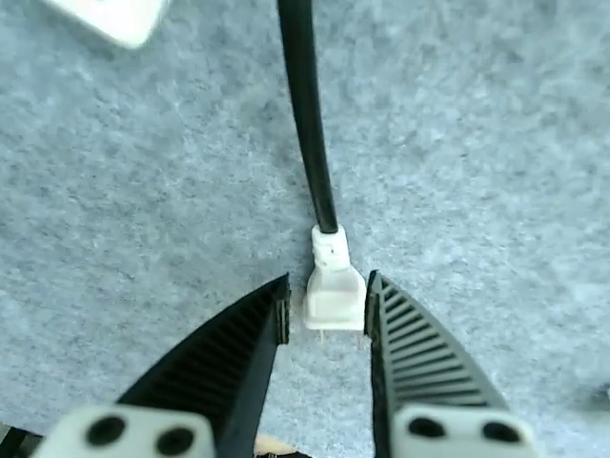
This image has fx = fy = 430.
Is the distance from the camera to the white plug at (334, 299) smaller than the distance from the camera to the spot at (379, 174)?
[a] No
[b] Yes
[a] No

